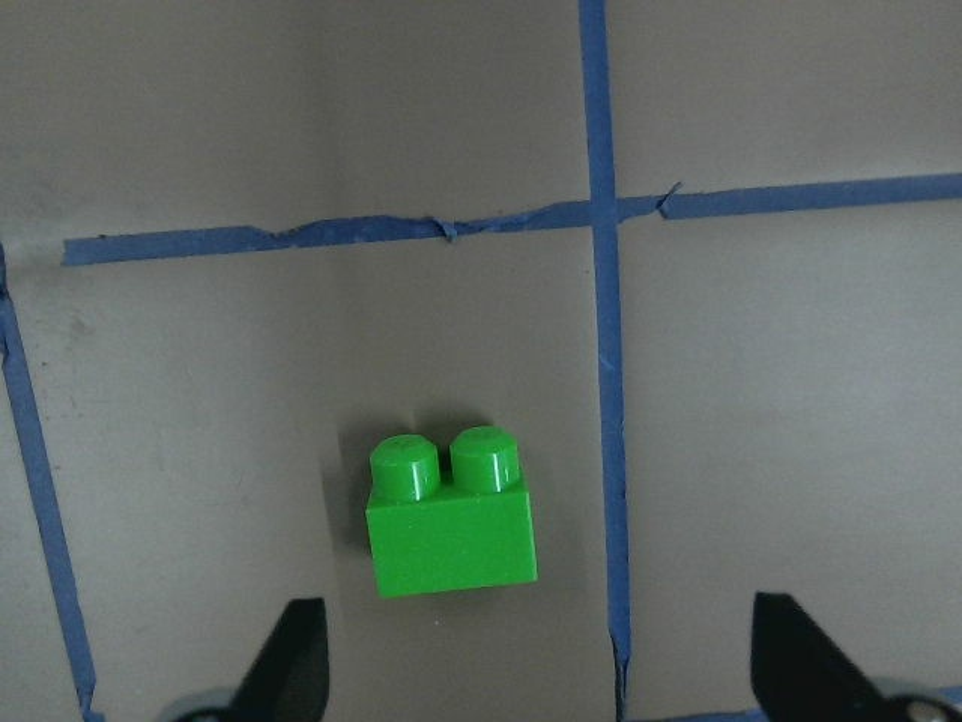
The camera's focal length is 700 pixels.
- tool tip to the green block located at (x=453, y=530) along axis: 4.1 inches.
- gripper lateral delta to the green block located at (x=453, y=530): Left by 0.9 inches.
